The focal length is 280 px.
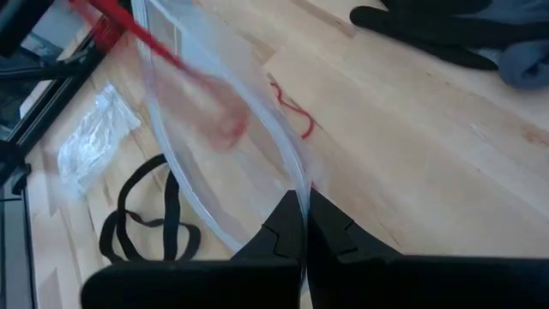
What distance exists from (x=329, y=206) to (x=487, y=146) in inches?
6.64

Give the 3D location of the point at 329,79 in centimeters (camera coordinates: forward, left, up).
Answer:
(26.7, -5.5, 7.2)

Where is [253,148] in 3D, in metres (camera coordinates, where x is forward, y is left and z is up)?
(0.285, 0.019, 0.006)

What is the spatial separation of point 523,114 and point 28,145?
0.756 metres

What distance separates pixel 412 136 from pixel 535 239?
0.095m

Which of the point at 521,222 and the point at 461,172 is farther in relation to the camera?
the point at 461,172

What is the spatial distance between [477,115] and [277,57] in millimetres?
197

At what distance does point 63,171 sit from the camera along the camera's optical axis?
18.41 inches

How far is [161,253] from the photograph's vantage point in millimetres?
305

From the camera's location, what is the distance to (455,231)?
18.4 centimetres

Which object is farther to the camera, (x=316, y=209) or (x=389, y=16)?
(x=389, y=16)

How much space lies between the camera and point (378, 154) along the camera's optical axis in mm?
224

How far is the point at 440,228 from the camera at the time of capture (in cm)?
18.8

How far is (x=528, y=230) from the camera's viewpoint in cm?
16.7

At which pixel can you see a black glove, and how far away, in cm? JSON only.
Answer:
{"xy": [446, 27], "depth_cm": 21.5}

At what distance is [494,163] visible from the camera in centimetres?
18.5

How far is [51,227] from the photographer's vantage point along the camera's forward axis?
43.4 centimetres

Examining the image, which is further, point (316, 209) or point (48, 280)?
point (48, 280)
